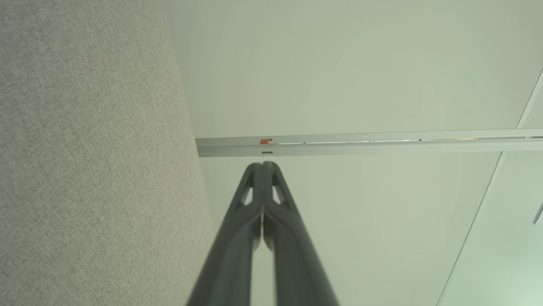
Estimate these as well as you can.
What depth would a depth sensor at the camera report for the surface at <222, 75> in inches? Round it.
28
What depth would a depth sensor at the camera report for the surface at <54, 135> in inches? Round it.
7
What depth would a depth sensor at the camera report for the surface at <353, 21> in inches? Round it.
25
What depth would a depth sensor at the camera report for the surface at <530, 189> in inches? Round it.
34
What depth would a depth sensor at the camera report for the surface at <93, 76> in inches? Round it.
8
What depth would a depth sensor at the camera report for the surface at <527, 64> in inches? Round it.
26
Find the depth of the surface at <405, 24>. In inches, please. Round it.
25
